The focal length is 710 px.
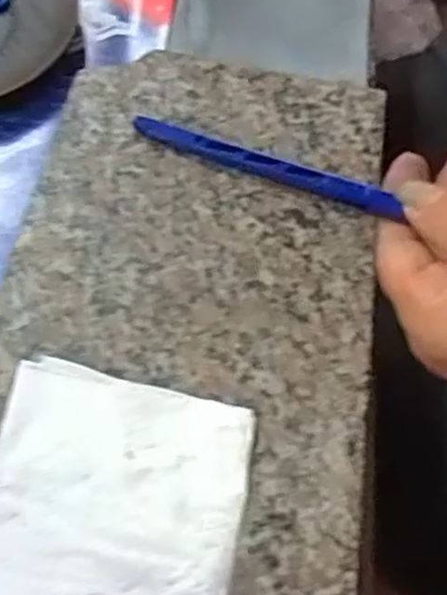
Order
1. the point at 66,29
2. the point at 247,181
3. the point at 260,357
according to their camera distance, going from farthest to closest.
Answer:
the point at 66,29, the point at 247,181, the point at 260,357

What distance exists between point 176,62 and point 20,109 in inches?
2.92

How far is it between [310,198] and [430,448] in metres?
0.152

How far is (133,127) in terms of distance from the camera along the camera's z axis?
283 mm

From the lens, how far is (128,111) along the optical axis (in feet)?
0.945

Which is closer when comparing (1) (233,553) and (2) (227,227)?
(1) (233,553)

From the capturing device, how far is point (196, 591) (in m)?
0.218

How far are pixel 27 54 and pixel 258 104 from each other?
11.0cm

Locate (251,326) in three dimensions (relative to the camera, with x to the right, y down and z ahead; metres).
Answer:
(0.010, 0.010, 0.254)

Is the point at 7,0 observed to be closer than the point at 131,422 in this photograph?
No

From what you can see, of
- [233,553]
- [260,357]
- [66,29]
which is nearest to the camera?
[233,553]

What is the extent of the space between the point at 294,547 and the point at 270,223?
11.3 centimetres

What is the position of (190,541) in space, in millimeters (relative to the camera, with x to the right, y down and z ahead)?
(-10, 73, 223)

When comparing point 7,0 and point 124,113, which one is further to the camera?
point 7,0

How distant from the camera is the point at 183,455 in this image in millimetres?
230

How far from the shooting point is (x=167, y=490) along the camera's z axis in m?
0.227

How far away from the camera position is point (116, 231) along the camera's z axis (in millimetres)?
264

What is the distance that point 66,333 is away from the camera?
246 mm

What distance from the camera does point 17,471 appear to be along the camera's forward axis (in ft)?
0.727

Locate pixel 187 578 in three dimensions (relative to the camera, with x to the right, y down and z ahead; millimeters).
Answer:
(-11, 82, 219)

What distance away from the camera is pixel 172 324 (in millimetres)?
252

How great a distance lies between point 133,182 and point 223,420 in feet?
0.324

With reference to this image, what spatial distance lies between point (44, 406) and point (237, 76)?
6.34 inches
